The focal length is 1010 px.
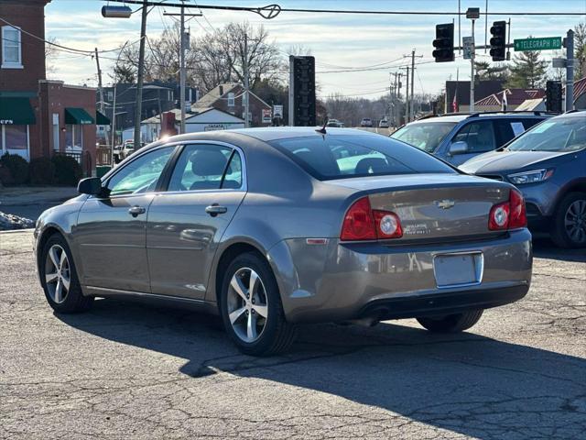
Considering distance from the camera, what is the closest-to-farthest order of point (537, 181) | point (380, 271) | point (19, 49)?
point (380, 271)
point (537, 181)
point (19, 49)

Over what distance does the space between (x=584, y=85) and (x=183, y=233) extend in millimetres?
64020

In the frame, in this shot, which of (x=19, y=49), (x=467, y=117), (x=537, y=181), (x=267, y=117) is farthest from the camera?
(x=267, y=117)

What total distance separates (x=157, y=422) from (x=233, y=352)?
5.55 feet

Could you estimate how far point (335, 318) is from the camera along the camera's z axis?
645 cm

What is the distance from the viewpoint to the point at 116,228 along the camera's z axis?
811cm

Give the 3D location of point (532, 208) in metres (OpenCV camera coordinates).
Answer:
(3.03, -0.14, 12.72)

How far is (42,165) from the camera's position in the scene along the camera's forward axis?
41.0 metres

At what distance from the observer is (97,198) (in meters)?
8.52

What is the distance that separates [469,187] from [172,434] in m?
2.69

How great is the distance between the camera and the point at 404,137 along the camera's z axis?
16.7m

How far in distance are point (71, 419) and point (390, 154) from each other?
3120mm

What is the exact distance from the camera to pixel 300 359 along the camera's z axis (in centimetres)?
685

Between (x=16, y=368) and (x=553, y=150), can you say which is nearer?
(x=16, y=368)

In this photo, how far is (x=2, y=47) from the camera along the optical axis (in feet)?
141

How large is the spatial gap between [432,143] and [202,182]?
9.10 meters

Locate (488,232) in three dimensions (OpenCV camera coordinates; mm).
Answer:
(1321, 84, 6801)

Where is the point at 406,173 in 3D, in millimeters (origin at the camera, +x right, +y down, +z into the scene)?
(800, -327, 7121)

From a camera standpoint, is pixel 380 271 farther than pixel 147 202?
No

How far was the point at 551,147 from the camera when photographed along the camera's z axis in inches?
533

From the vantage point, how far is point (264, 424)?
534 centimetres

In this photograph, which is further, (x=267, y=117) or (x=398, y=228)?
(x=267, y=117)

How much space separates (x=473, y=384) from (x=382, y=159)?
1.94 m
